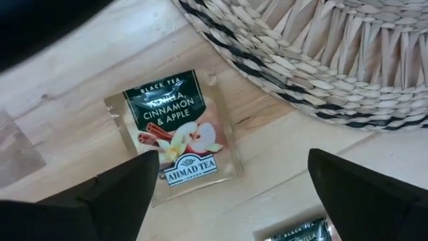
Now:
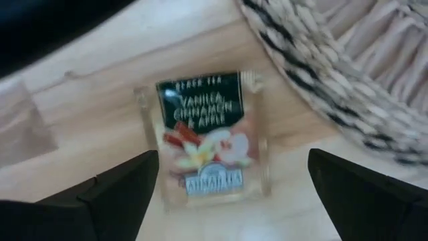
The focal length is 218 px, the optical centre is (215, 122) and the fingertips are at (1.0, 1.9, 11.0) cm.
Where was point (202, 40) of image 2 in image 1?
[157, 48]
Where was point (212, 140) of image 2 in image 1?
[181, 134]
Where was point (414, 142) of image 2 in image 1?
[360, 107]
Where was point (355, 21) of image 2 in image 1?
[285, 10]
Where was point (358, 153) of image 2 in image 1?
[315, 125]
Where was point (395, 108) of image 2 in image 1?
[336, 80]
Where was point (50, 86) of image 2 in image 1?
[30, 109]
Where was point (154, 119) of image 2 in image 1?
[127, 124]
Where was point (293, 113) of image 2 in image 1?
[250, 99]
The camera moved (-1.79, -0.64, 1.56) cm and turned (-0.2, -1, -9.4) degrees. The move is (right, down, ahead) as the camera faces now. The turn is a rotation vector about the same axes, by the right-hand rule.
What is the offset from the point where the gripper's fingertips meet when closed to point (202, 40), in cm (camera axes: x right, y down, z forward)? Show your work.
Match in image 1: (157, 48)
Lens distortion: small
Without the rotation = (157, 48) rotated by (0.2, 1, 9.4) degrees = (174, 39)
Shift in x = 174 - 202 = -28 px
Pixels from centre = 174 - 215 = -41 px
Depth = (focal length × move right - pixels from centre × move ahead) / shift = (218 × (-1.79) - (-41) × 1.56) / (-28) = (-390.22 - (-63.96)) / (-28) = -326.26 / (-28) = 11.7 cm
Right of the camera = (x - centre x) × depth / focal length = (202 - 215) × 11.7 / 218 = -0.7 cm
Down from the camera = (y - centre y) × depth / focal length = (40 - 122) × 11.7 / 218 = -4.4 cm
Offset = (right, down, depth) - fingertips = (-0.7, -4.4, 11.7) - (1.0, 1.9, 11.0) = (-1.7, -6.3, 0.7) cm
Between the fingers? no
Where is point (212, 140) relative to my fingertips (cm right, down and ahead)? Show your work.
Match in image 1: (181, 134)
Lens distortion: small
Without the rotation = (181, 134) rotated by (0.2, 1, 9.4) degrees = (183, 128)
Shift in x = 183 - 212 = -29 px
Pixels from centre = 183 - 215 = -32 px
Depth = (focal length × move right - pixels from centre × move ahead) / shift = (218 × (-1.79) - (-32) × 1.56) / (-29) = (-390.22 - (-49.92)) / (-29) = -340.3 / (-29) = 11.7 cm
Right of the camera = (x - centre x) × depth / focal length = (212 - 215) × 11.7 / 218 = -0.2 cm
Down from the camera = (y - centre y) × depth / focal length = (140 - 122) × 11.7 / 218 = 1.0 cm
Offset = (right, down, depth) - fingertips = (-0.2, 1.0, 11.7) - (1.0, 1.9, 11.0) = (-1.2, -0.9, 0.7) cm
Between the fingers? maybe
